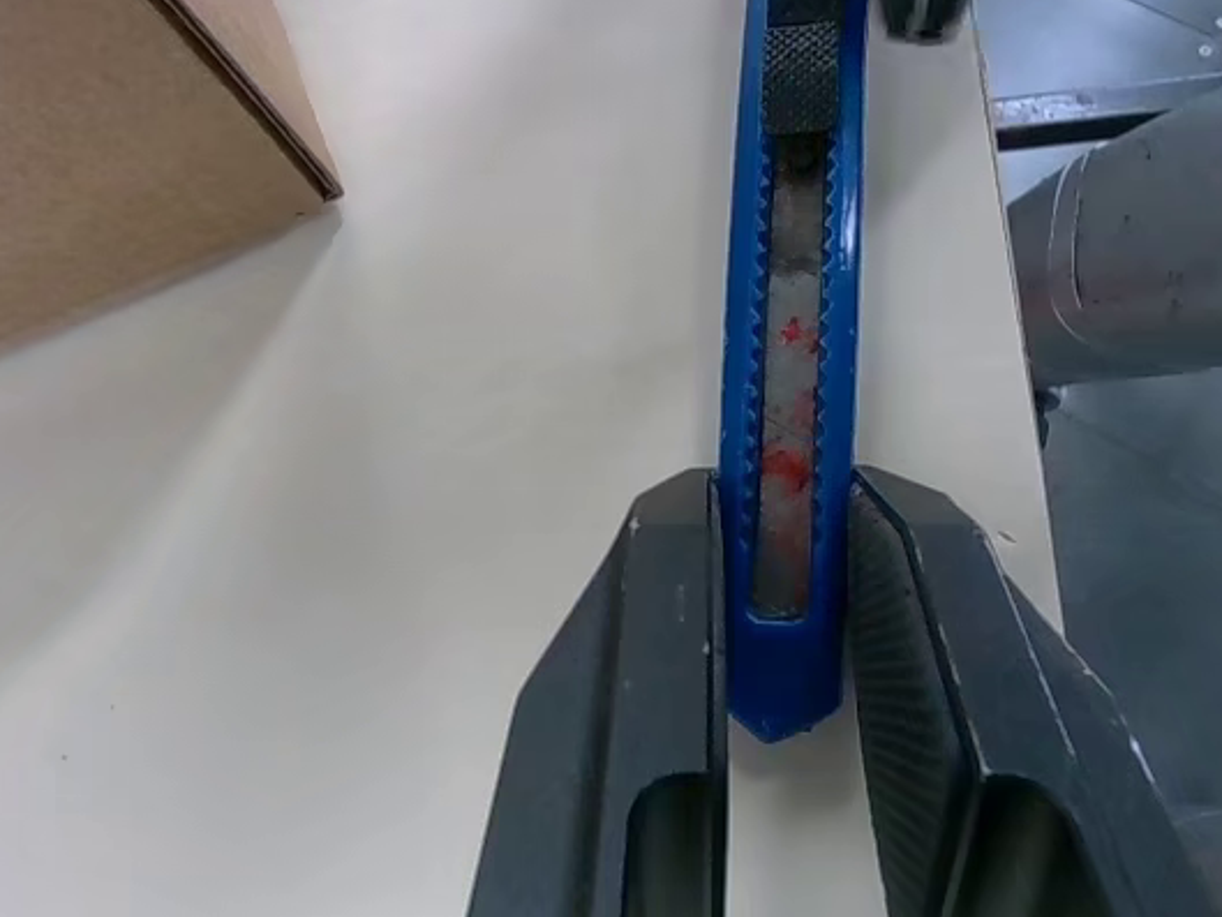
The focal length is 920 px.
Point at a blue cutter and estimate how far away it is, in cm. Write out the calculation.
Location: (795, 299)
Opposite edges: (727, 309), (856, 314)
Span in pixels = √((856 - 727)² + (314 - 309)²) = 129 px
True span ≈ 1.4 cm
Distance from the camera = focal length × true span / span in pixels = 920 × 1.4 / 129 = 10.0 cm
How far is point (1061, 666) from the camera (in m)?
0.066
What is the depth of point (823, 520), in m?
0.092
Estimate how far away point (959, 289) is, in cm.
11.2
